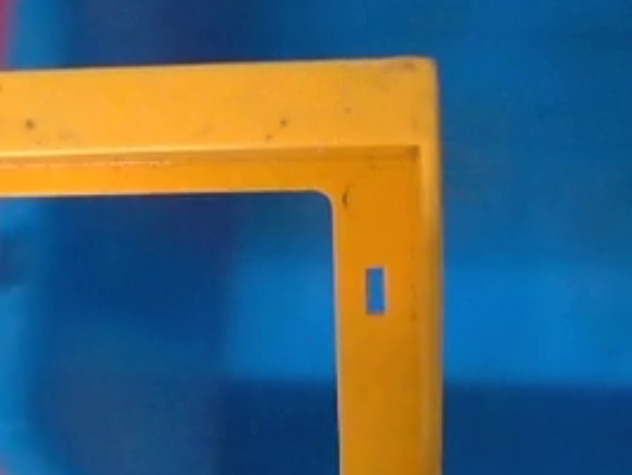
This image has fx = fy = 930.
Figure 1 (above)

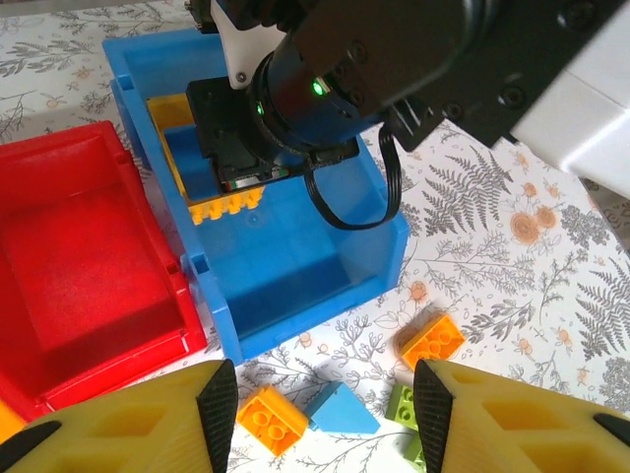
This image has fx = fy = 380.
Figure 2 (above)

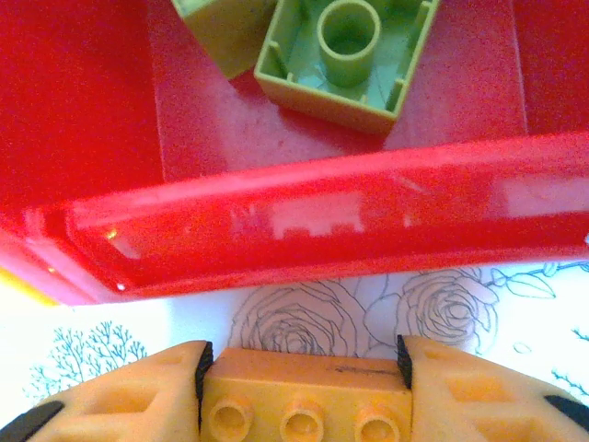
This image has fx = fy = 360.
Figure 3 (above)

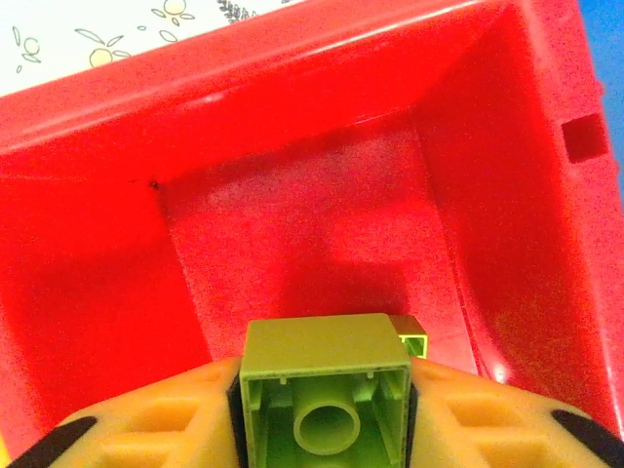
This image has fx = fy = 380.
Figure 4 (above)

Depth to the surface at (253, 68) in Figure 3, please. About 3.8 inches
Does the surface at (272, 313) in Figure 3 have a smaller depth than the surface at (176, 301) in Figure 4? Yes
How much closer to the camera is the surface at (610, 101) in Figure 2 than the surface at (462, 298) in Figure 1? 6.7 inches
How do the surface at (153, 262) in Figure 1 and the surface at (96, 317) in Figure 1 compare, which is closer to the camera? The surface at (96, 317) in Figure 1
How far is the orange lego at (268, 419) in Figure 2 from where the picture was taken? About 11.6 inches
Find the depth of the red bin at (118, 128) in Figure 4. About 2.8 inches
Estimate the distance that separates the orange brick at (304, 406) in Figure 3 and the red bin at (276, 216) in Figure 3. About 1.7 inches
